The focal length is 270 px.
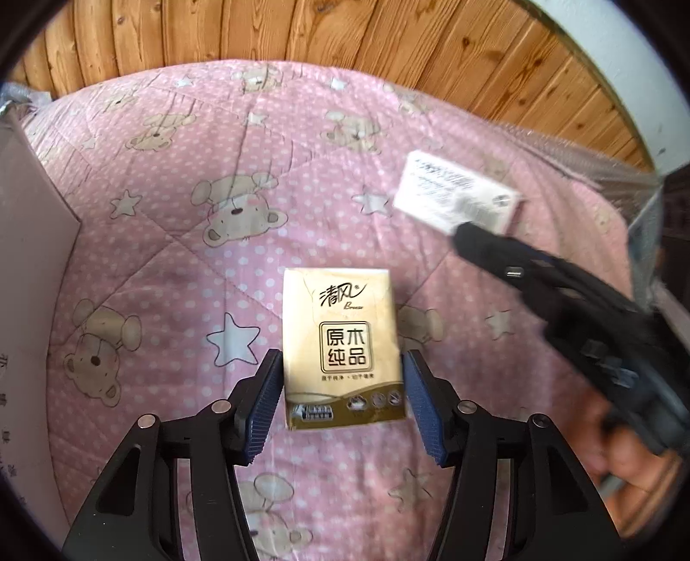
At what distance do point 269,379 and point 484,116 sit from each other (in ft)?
1.471

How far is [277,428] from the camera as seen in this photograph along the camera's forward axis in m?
0.114

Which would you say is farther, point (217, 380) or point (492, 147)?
point (492, 147)

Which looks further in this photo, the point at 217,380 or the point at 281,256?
the point at 281,256

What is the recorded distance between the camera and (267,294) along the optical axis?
13.9 centimetres

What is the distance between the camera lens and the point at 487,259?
10.9 cm

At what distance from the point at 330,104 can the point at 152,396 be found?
279 mm

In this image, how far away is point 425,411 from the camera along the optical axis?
0.082 m

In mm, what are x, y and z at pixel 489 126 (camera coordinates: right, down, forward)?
(225, -242, 304)

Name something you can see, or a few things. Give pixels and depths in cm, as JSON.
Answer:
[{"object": "pink bear quilt", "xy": [173, 268], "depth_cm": 12.9}, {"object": "tissue pack", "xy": [343, 348], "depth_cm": 11.2}]

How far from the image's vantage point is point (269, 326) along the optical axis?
5.22 inches

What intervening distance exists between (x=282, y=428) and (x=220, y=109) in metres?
0.256

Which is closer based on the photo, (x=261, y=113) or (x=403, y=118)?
(x=261, y=113)

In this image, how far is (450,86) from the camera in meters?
0.274

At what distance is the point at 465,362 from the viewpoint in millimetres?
152

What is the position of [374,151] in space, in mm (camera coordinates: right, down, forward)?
(29, -115, 205)

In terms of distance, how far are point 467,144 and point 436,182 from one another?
0.198 meters

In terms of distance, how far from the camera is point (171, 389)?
0.350ft
